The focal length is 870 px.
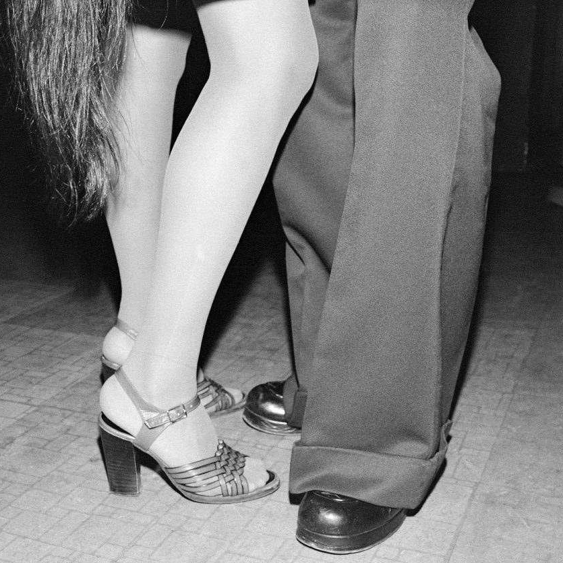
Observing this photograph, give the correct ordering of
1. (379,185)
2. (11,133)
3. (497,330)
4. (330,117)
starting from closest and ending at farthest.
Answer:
(379,185) → (330,117) → (497,330) → (11,133)

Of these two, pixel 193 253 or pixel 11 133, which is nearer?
pixel 193 253

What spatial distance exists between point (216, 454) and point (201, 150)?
0.41m

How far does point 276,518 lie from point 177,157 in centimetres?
48

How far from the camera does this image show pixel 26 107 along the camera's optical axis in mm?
1208

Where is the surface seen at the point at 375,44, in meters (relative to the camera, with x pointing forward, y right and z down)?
(1.04, 0.11, -0.28)

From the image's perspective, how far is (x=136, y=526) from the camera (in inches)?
44.0

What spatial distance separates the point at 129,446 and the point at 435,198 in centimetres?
52

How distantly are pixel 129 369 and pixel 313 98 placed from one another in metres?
0.46

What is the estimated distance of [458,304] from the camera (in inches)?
43.7

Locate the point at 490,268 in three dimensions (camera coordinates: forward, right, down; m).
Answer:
(2.32, 0.55, -0.04)

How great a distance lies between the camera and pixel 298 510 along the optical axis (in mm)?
1143

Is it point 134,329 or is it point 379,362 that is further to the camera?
point 134,329

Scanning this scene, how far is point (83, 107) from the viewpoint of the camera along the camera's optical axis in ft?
3.56

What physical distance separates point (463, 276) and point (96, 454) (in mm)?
606

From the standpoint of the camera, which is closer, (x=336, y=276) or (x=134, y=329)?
(x=336, y=276)

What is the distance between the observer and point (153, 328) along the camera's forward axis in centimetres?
112

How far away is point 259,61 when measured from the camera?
3.51ft

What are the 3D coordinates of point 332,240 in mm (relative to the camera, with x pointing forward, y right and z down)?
(1284, 75, -60)

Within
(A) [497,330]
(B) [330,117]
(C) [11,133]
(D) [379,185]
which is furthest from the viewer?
(C) [11,133]

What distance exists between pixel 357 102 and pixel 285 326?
88 centimetres

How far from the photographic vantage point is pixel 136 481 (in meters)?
1.19

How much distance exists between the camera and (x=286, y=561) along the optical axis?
3.43ft
